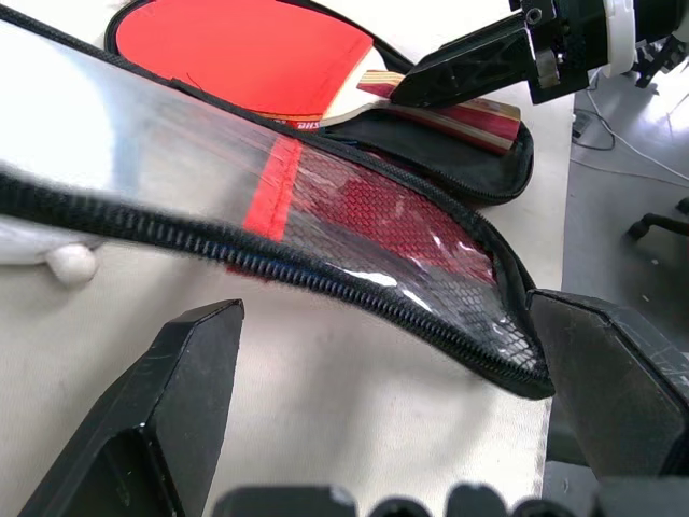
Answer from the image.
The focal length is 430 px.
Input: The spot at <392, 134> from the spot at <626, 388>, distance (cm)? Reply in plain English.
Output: Close to 19.8 centimeters.
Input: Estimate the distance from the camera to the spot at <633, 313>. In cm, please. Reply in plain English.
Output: Looks like 7.6 centimeters.
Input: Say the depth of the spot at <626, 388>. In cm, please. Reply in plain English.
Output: Around 6.8 centimeters.
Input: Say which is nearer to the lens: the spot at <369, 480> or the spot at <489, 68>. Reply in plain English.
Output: I'd say the spot at <369, 480>.
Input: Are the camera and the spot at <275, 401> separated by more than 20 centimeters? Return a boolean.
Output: False
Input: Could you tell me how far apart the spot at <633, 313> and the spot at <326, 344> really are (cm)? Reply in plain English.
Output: Looks like 10.5 centimeters.
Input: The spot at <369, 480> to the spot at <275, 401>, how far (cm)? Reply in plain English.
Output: About 4.0 centimeters, straight-line.
